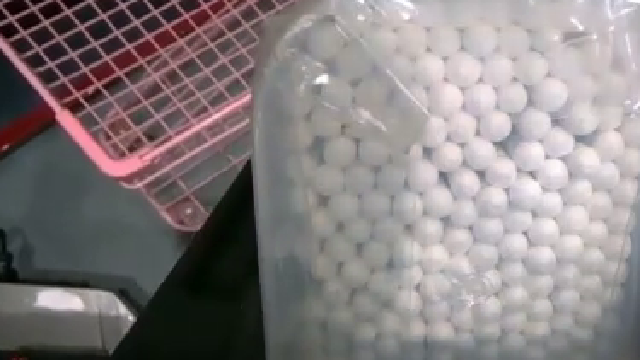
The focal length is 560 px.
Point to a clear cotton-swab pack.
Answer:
(459, 169)

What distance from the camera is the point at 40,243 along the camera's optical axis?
117.1 centimetres

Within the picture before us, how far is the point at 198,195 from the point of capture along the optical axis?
1197 millimetres

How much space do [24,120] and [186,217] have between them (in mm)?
337

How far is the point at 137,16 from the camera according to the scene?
114.4 centimetres

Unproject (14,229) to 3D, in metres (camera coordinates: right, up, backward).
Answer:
(-0.571, -0.091, -1.168)

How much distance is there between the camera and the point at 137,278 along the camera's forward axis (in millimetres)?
1185

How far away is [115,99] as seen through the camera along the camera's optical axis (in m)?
1.185

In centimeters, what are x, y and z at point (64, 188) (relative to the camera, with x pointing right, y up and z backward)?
(-49.0, -1.4, -117.8)

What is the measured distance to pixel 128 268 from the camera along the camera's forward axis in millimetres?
1184

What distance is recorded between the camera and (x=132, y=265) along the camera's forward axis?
3.884ft

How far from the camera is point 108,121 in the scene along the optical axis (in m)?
1.120
